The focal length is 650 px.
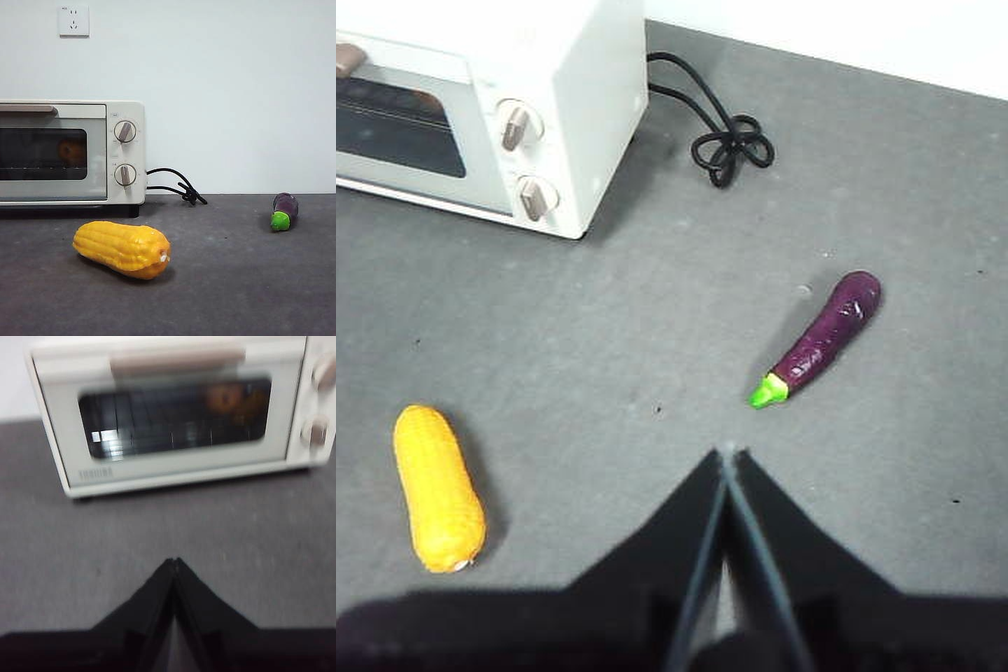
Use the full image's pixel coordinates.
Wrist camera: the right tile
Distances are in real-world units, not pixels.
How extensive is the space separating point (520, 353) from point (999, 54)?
0.63m

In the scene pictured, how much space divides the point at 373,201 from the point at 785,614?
69.0cm

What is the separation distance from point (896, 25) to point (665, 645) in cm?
82.4

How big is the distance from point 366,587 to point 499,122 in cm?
34.5

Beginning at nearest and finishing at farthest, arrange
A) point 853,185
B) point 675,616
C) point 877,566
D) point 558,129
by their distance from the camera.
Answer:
point 675,616, point 877,566, point 558,129, point 853,185

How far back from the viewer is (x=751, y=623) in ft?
0.33

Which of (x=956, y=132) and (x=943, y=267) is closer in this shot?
(x=943, y=267)

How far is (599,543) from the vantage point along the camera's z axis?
483 mm

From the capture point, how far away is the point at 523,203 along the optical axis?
567mm

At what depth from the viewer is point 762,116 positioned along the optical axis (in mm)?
749

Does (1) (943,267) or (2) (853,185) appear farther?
(2) (853,185)

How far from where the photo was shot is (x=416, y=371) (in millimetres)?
566

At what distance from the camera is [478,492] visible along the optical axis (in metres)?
0.51

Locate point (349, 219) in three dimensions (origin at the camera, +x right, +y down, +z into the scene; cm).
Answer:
(-30.6, -11.2, 65.9)

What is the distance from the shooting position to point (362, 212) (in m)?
0.67

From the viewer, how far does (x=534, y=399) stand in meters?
0.55

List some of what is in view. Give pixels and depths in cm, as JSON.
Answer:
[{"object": "purple eggplant", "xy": [822, 337], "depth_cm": 53.8}]

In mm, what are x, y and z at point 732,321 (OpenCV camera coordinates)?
(55, -13, 591)
